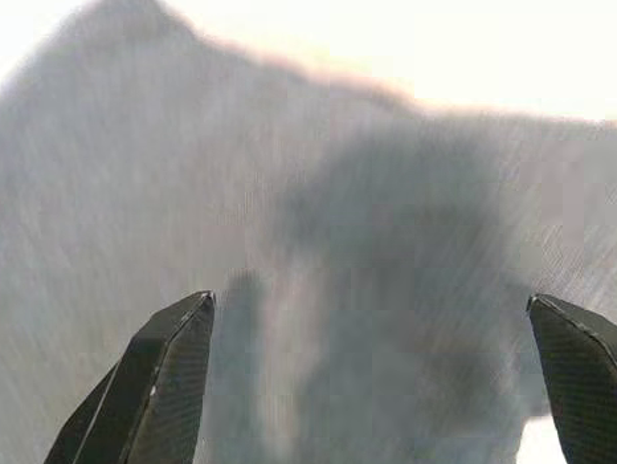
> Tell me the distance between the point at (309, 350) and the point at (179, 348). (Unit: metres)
0.061 metres
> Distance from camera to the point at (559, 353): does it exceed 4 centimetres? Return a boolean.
True
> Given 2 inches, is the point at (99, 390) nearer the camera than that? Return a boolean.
False
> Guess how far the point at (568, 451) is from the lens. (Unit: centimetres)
9.0 centimetres
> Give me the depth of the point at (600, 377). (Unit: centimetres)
8.2 centimetres
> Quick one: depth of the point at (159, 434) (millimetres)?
78 millimetres
